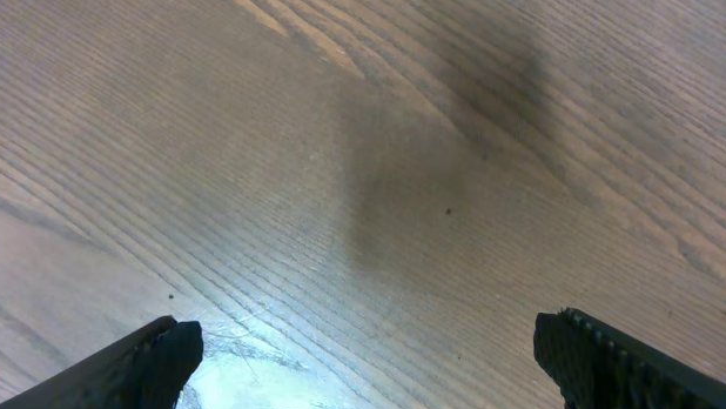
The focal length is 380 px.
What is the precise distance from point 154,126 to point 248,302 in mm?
130

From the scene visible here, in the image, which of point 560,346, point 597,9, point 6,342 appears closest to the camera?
point 560,346

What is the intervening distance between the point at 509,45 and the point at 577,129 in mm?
75

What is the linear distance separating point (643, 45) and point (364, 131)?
0.692ft

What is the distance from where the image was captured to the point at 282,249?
0.24m

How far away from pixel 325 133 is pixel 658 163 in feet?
0.75

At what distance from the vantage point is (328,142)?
0.25 m

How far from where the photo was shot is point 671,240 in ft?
0.83

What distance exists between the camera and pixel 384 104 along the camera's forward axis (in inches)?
10.08

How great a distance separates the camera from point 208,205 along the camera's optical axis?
0.800 feet

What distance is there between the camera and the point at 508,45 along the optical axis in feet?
0.87

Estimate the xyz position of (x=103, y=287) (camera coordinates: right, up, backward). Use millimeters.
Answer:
(-161, -51, -236)

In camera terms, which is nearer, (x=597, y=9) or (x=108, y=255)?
(x=108, y=255)

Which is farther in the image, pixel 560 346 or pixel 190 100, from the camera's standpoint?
pixel 190 100

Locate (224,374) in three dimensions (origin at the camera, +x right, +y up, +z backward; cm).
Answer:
(-8.4, -10.4, -23.3)

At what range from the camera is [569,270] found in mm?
248

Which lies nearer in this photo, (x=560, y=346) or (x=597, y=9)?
(x=560, y=346)

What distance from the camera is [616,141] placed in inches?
10.20

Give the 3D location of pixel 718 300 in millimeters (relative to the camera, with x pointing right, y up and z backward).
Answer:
(236, -64, -248)

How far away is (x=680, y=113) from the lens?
26.3 cm

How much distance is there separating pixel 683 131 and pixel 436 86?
0.580 feet

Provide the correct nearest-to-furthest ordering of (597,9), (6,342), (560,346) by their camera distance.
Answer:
1. (560,346)
2. (6,342)
3. (597,9)

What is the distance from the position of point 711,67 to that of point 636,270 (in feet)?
0.52
